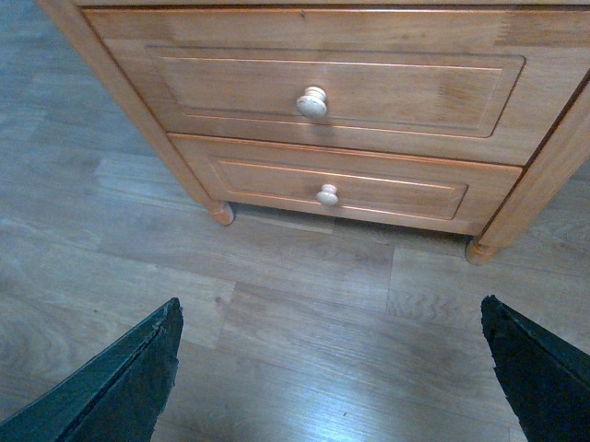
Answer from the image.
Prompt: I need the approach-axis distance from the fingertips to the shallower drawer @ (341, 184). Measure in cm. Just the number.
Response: 31.2

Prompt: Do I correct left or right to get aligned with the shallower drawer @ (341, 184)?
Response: right

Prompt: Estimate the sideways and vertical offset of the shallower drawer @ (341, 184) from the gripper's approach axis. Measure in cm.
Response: 4.4 right, 10.0 down

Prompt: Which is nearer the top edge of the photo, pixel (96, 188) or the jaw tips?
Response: pixel (96, 188)

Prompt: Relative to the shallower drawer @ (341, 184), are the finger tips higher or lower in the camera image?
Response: lower

